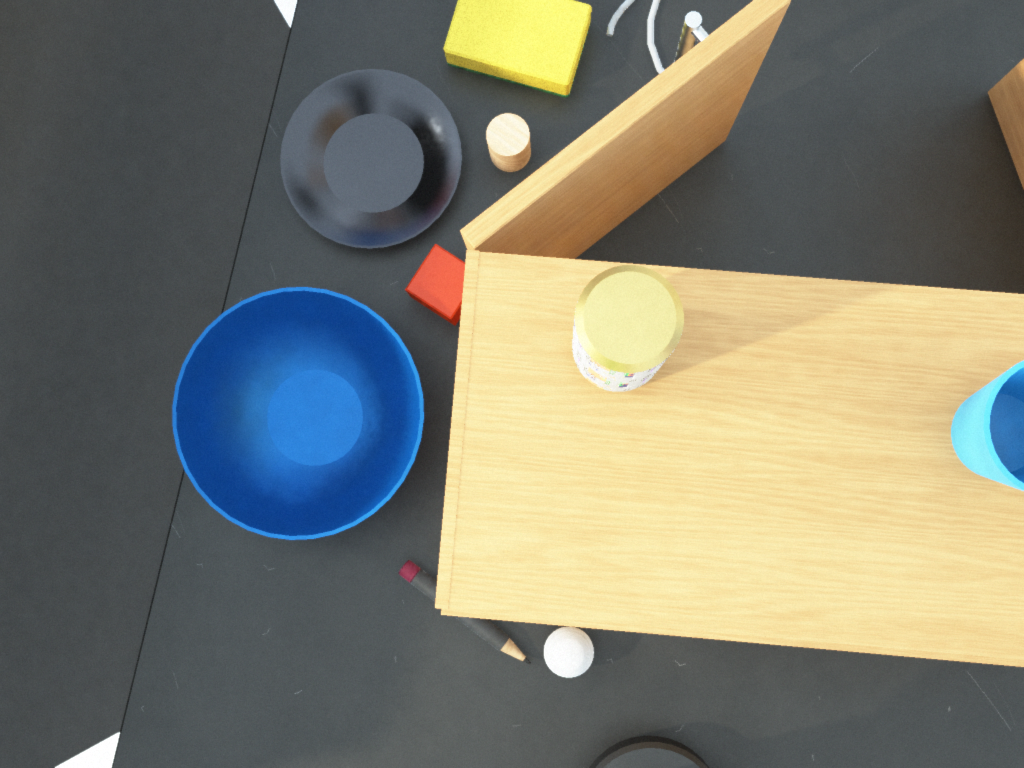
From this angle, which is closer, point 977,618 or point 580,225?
point 977,618

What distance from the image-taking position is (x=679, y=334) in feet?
2.134

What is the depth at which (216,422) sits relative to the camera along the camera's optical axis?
42.73 inches

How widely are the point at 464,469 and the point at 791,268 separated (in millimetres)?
441

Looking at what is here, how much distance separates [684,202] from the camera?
1115 millimetres

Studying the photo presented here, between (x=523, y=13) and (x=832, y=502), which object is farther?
(x=523, y=13)

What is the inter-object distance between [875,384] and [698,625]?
17.2cm

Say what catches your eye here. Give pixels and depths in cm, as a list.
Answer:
- sponge [520, 41]: 109.2 cm
- block [439, 284]: 107.2 cm

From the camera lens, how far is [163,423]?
171.7cm

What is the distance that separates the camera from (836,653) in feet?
3.550

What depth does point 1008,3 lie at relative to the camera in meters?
1.118

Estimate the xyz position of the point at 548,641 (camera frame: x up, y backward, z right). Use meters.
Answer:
(-0.204, -1.064, 0.029)

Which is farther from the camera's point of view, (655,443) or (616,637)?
(616,637)

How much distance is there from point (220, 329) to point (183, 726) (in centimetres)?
32.7

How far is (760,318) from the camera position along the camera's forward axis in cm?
78.1

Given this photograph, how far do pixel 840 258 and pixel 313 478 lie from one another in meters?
0.470

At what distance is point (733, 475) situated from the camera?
77.4cm

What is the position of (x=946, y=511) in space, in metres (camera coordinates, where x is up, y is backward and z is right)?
(-0.073, -0.768, 0.248)
